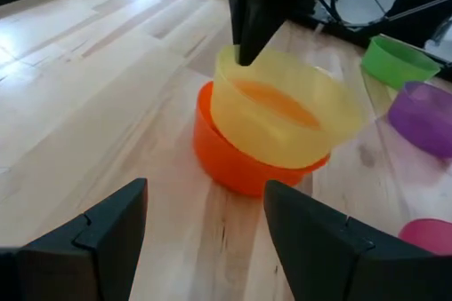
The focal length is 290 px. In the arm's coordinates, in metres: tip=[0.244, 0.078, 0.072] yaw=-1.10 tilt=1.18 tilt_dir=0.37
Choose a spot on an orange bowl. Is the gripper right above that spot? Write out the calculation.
Orange bowl: pixel (230, 162)
Where the gripper would land: (165, 284)
Gap right in the picture ≈ 0.039 m
Gap up in the picture ≈ 0.081 m
Picture right, in the arm's axes = (cos(yaw), sin(yaw)) = (cos(-1.10), sin(-1.10)) = (0.454, -0.891)
Picture up, in the arm's axes = (-sin(yaw), cos(yaw)) = (0.891, 0.454)
Move = gap right · picture right + gap up · picture up = 0.039 · (0.454, -0.891) + 0.081 · (0.891, 0.454) = (0.090, 0.002) m
Goal = tip + move = (0.244, 0.078) + (0.090, 0.002) = (0.334, 0.080) m
Distance to move = √(0.090² + 0.002²) = 0.090 m
Lined up (within 0.02 m)? 0.090 ≥ 0.02, so no
